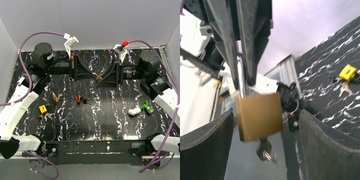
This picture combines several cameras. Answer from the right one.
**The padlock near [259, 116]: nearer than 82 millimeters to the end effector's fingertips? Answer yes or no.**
yes

